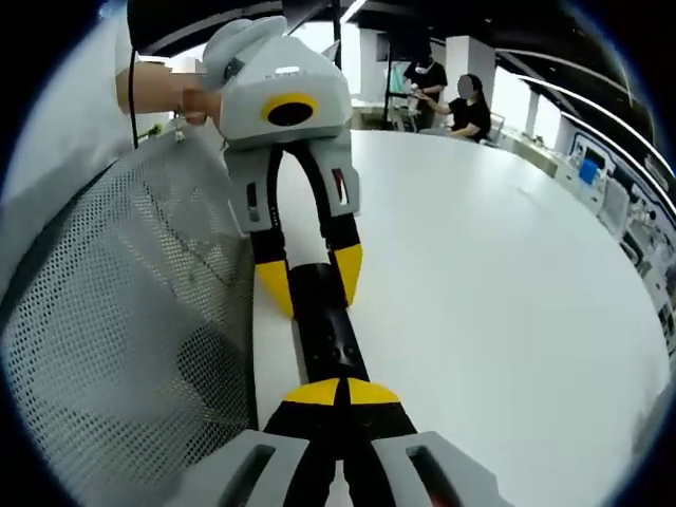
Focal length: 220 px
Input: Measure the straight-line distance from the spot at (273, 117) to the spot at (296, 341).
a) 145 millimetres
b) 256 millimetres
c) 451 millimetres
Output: a) 145 millimetres
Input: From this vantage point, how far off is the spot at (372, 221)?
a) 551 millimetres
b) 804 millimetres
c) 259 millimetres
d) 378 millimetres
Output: c) 259 millimetres
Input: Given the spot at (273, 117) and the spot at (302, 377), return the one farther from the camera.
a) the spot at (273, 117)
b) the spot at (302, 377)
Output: b) the spot at (302, 377)
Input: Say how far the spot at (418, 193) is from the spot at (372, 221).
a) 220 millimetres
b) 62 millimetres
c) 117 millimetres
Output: c) 117 millimetres
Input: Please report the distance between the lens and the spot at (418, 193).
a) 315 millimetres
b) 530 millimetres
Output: a) 315 millimetres
